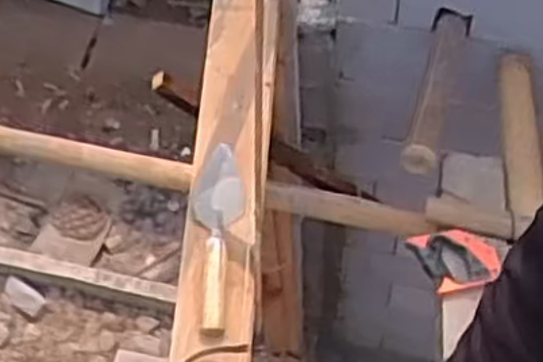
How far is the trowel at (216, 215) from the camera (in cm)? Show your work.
Opposite edges: (218, 143), (218, 335)
Actual size ≈ 26.2 cm
Size in pixels = 335 - 143 = 192 px
Focal length ≈ 910 px
Distance = focal length · actual size / size in pixels = 910 · 26.2 / 192 = 124.2 cm
